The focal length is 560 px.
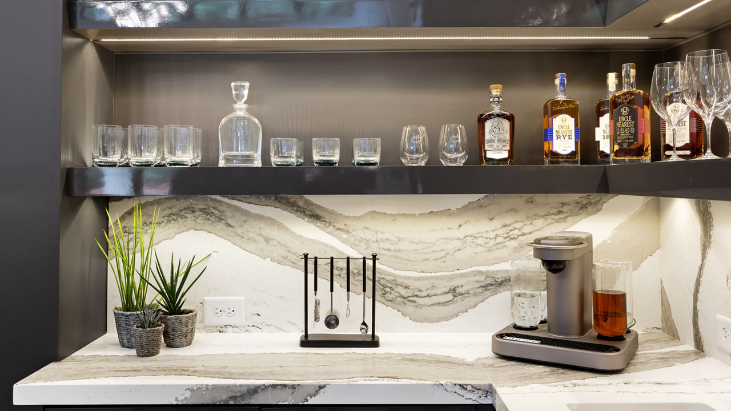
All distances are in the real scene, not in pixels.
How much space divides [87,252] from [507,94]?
1.43m

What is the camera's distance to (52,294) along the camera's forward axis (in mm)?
1541

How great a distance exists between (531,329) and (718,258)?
0.55 m

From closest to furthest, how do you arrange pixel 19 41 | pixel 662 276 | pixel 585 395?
1. pixel 585 395
2. pixel 19 41
3. pixel 662 276

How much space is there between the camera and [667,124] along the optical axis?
1479mm

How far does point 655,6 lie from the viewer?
144 cm

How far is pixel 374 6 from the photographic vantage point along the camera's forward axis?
1.58 metres

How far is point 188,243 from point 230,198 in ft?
0.67

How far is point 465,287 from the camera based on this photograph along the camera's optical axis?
74.1 inches

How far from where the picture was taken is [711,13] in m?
1.49

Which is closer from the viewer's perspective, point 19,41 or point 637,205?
point 19,41

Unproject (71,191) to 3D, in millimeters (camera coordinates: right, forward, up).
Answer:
(-831, 1583, 40)

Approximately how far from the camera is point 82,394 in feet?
4.49

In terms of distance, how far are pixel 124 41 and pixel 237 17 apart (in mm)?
430

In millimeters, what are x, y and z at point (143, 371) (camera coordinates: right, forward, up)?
(-581, 1465, -433)

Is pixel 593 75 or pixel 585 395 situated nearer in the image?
pixel 585 395

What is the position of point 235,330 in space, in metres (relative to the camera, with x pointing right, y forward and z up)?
(-0.44, 1.87, -0.42)

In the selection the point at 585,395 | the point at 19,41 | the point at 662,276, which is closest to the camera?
the point at 585,395

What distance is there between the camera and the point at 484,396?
1386 millimetres

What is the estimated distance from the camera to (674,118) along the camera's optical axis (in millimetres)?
1349

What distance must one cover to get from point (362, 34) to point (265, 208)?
2.13ft

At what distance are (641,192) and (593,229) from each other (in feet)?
1.59
